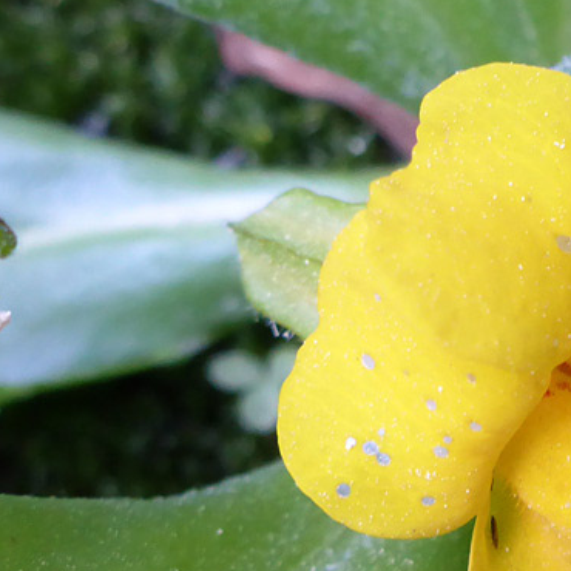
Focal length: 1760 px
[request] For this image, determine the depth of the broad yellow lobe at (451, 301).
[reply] Roughly 2.5 in.
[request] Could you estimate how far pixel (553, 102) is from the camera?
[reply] Roughly 2.6 in.
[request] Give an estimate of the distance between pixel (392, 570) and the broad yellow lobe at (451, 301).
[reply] Roughly 0.7 in.
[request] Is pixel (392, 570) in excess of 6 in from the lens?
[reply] Nope.
